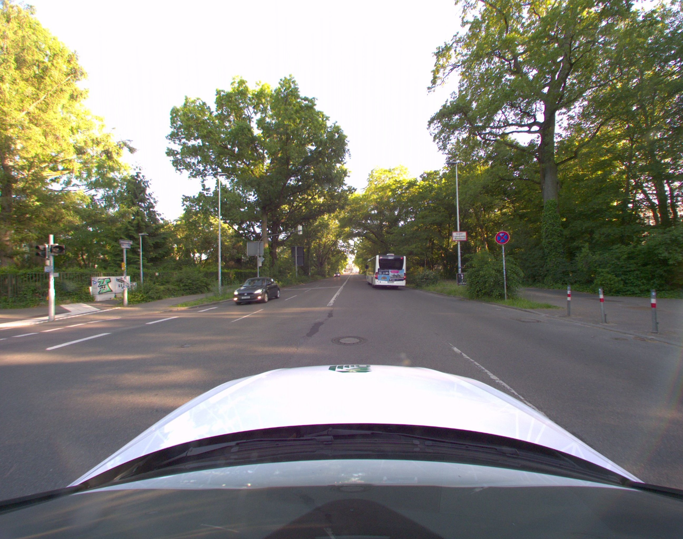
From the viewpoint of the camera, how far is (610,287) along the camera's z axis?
495 inches

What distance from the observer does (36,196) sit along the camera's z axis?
15.3 meters

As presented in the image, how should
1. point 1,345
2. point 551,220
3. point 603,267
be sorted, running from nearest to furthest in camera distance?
point 1,345
point 603,267
point 551,220

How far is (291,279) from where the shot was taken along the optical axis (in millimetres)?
32672

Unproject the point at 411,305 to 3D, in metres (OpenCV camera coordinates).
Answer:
(2.86, 1.64, 11.29)

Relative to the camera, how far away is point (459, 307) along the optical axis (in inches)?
419

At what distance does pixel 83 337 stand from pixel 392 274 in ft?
57.1

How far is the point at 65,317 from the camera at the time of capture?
11.0m

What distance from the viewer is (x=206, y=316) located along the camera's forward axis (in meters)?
10.1

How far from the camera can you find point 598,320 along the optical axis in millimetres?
7223

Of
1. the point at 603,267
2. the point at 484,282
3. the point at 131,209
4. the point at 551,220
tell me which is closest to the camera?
the point at 484,282

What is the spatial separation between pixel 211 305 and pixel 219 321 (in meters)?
6.81

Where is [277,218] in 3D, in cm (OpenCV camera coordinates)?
(-863, -614, 3186)

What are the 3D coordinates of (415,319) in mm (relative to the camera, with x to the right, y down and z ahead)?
(2125, 1564, 7892)

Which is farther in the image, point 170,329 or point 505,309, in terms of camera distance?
point 505,309

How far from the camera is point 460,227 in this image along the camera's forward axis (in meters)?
38.5

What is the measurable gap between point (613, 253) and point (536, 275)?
5.44 m

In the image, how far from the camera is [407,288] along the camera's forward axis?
75.0 feet

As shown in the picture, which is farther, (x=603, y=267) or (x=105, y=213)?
(x=105, y=213)

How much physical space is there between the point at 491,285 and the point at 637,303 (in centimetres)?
495

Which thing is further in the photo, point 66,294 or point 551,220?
point 551,220

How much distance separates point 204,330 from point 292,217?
25.9m

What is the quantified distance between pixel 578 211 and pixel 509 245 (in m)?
6.95
